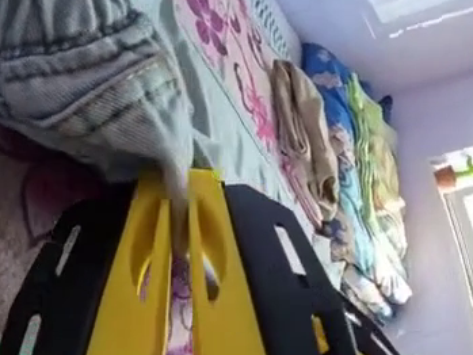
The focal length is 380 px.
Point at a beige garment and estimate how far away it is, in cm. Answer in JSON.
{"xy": [301, 122], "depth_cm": 148.3}
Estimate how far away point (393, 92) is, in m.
3.094
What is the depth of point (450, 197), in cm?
244.3
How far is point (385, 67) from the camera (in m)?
2.909
